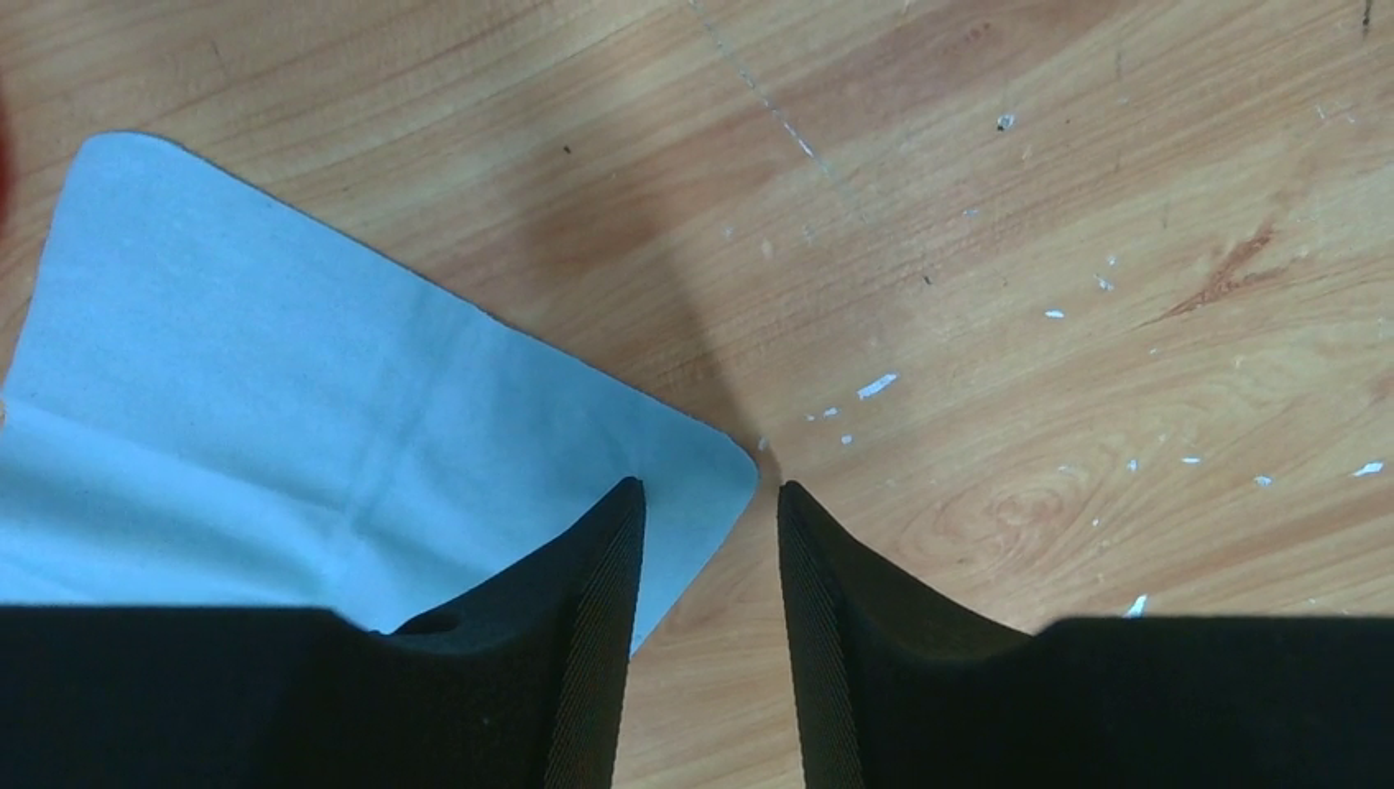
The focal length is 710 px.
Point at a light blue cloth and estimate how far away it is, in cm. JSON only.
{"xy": [298, 439], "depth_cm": 14.0}
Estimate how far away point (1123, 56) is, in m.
0.122
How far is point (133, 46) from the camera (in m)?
0.109
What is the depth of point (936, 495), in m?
0.159
